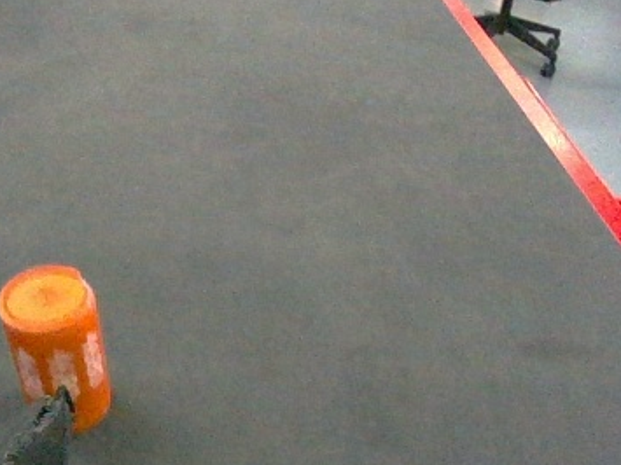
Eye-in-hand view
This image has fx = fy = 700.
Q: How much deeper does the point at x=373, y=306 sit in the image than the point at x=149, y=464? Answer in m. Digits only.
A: 0.12
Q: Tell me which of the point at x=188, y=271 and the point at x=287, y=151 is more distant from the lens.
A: point at x=287, y=151
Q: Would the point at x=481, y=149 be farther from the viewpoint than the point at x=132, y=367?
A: Yep
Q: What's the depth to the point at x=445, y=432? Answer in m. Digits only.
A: 0.39
